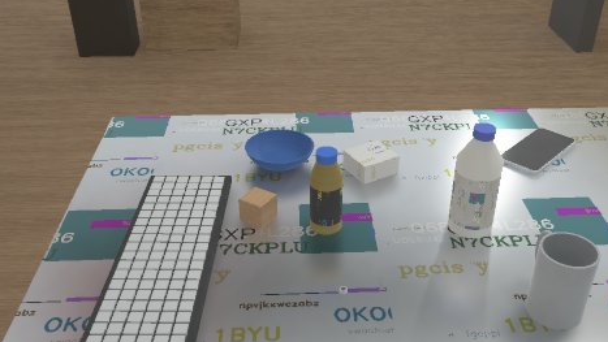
[INFO] excess range of the spot at [302, 151] relative to the keyboard at [151, 298]: 313 millimeters.
[INFO] the box at [370, 161] depth: 1033 millimeters.
[INFO] closer to camera (the phone at [537, 151] vs the spot at [481, 243]): The spot at [481, 243].
